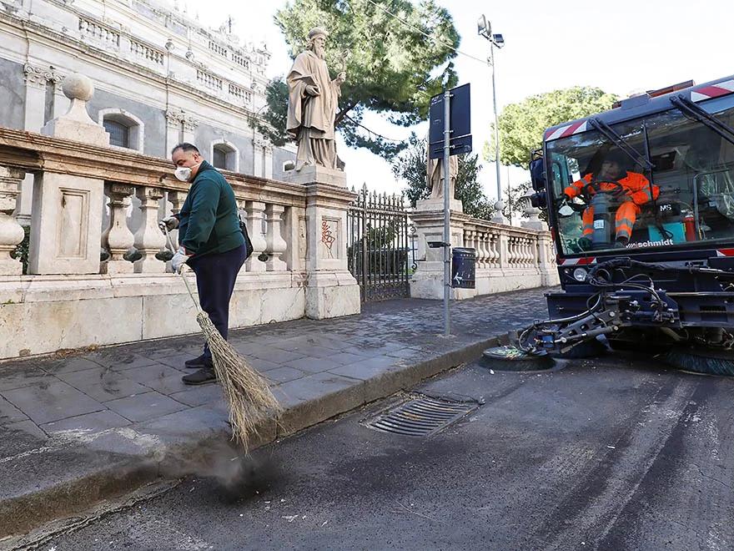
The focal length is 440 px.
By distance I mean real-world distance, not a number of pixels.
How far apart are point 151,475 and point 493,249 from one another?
11.6m

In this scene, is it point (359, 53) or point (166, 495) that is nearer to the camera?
point (166, 495)

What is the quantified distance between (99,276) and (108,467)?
3.14 metres

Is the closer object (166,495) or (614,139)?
(166,495)

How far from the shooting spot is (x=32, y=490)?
1708mm

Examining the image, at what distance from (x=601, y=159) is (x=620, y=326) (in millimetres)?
1890

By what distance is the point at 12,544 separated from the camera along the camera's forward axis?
5.23ft

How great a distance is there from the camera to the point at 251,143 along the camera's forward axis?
25720mm

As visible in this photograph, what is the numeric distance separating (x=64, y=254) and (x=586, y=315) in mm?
5505

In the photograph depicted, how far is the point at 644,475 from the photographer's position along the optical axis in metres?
2.42

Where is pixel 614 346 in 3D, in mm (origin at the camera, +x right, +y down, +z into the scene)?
(3142, 918, 5939)

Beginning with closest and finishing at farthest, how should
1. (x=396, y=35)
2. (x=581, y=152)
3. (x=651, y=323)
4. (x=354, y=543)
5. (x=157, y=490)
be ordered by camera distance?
(x=354, y=543)
(x=157, y=490)
(x=651, y=323)
(x=581, y=152)
(x=396, y=35)

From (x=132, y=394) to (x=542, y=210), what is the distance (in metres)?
5.89

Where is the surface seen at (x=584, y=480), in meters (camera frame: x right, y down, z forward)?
(1.09, 1.05, 2.34)

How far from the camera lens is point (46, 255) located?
13.5ft

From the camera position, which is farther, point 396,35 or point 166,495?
point 396,35

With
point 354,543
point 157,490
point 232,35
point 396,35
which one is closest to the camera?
point 354,543

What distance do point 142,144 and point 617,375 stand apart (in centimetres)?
2148

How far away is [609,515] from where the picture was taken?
2.02 metres

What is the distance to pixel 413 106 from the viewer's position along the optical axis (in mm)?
17869

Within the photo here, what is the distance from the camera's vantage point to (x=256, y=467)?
2.38 meters

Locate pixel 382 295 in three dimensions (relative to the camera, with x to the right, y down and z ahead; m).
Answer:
(0.31, 0.44, 9.88)

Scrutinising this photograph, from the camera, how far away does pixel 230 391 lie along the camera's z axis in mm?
2633
